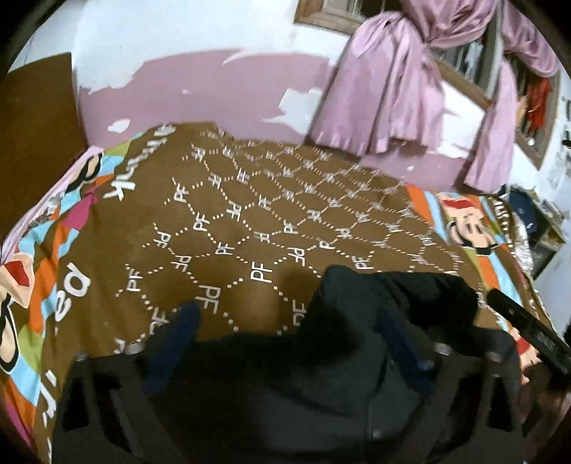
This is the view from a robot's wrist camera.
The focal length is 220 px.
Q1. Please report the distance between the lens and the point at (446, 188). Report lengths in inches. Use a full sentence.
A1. The point at (446, 188) sits 32.5 inches from the camera.

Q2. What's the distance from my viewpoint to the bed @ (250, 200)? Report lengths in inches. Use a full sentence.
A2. The bed @ (250, 200) lies at roughly 15.3 inches from the camera.

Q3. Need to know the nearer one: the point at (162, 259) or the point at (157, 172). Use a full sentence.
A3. Comparing how far the point at (162, 259) and the point at (157, 172) are from the camera, the nearer is the point at (162, 259).

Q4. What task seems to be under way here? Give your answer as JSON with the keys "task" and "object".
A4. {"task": "handling cloth, possibly to fold or straighten it", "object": "black garment"}

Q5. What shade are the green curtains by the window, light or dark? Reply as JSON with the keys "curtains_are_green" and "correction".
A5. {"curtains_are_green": false, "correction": "The curtains are not green; they are a light, dusty pink."}

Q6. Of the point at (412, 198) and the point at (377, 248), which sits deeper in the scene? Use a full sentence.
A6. Of the point at (412, 198) and the point at (377, 248), the more distant from the viewpoint is the point at (412, 198).

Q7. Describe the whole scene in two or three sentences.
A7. A black piece of cloth, which looks like a garment, lies on a wide surface with a patterned brown cover that has a multicoloured border. Behind it is a wall painted white and pink, with pink curtains hanging by a window. Dark, blurry gripper parts are in the foreground.

